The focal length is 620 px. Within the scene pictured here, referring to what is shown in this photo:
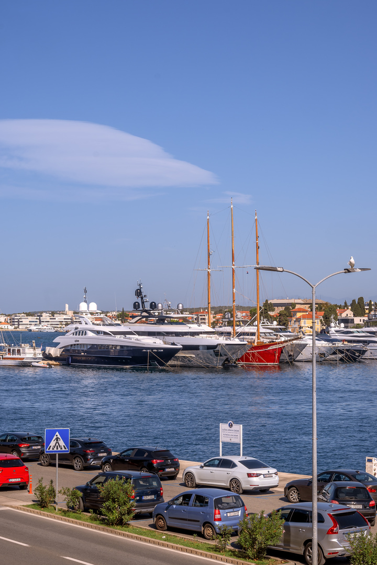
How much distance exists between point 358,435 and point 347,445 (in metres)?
4.17

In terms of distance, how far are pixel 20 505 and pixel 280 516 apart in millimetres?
9815

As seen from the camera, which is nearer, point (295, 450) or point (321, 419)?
point (295, 450)

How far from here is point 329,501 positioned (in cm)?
1762

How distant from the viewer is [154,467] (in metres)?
25.7

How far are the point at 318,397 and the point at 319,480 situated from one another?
46.2m

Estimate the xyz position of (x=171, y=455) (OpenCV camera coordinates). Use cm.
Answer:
(-72, 733, 2641)

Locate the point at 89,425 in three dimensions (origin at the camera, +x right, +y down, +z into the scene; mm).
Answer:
(-8010, 11622, 50594)

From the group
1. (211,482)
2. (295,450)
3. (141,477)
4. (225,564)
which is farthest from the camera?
(295,450)

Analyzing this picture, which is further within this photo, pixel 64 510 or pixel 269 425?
pixel 269 425

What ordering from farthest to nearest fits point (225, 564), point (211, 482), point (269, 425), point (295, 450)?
point (269, 425), point (295, 450), point (211, 482), point (225, 564)

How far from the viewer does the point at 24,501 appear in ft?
71.7

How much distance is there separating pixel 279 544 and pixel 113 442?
28705mm

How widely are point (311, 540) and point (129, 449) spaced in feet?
45.2

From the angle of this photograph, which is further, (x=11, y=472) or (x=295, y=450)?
(x=295, y=450)

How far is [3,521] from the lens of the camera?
18328mm

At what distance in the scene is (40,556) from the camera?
1437cm

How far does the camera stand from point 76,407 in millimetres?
61656

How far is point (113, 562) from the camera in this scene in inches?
559

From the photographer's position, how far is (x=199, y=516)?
16.7m

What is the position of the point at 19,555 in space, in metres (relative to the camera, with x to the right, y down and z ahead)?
(-3.91, 6.34, 14.45)

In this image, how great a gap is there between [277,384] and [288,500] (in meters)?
58.2

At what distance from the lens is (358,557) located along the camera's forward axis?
40.7 feet
